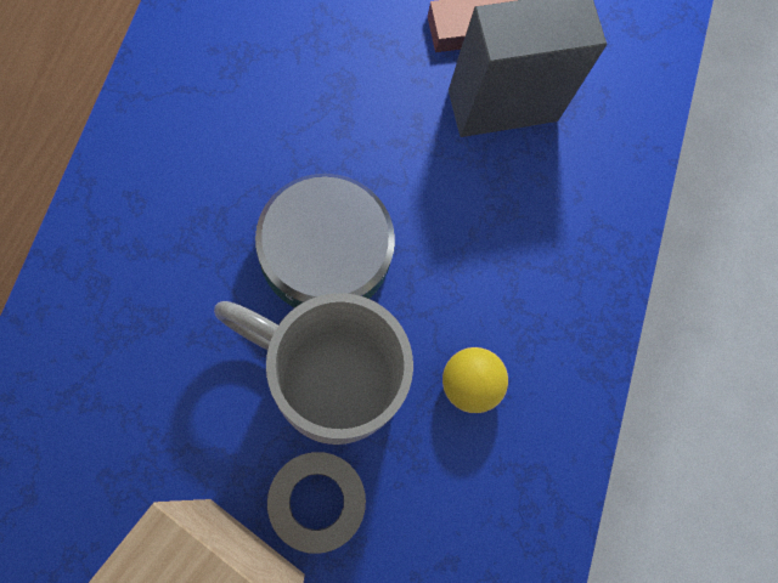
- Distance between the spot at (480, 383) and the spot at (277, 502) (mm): 136
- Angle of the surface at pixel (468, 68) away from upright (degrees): 0
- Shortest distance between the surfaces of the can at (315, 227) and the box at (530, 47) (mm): 81
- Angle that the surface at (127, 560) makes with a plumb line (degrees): 90
